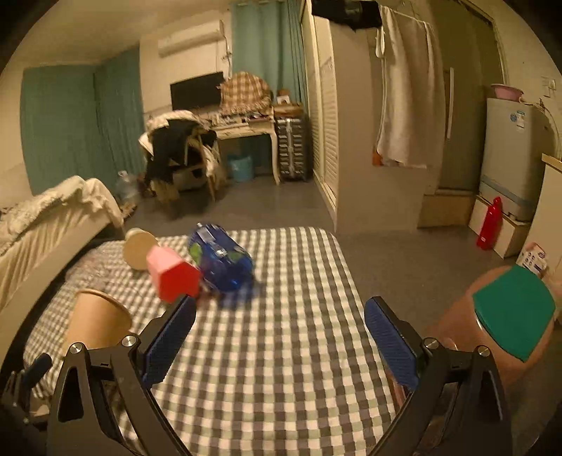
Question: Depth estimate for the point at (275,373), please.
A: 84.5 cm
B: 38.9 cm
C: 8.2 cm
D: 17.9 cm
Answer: D: 17.9 cm

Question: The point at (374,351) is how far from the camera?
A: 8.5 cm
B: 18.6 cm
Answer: B: 18.6 cm

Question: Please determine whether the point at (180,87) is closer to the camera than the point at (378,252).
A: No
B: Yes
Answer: A: No

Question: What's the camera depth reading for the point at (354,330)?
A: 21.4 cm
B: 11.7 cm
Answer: A: 21.4 cm

